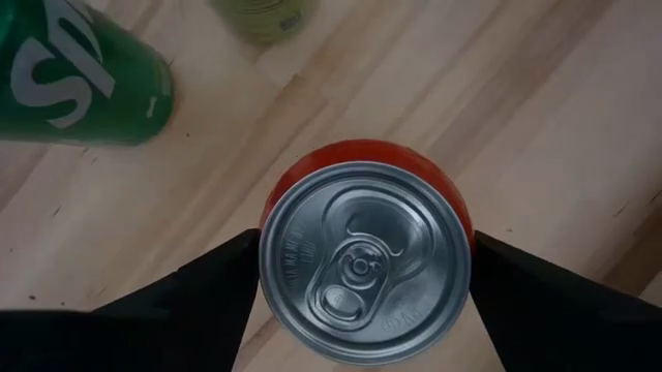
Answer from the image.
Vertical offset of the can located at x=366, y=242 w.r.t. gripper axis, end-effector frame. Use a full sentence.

The vertical component of the can located at x=366, y=242's offset from the gripper axis, in the wrist image, is 1.3cm up.

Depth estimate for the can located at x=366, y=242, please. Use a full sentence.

In camera coordinates, the can located at x=366, y=242 has a depth of 8.7cm.

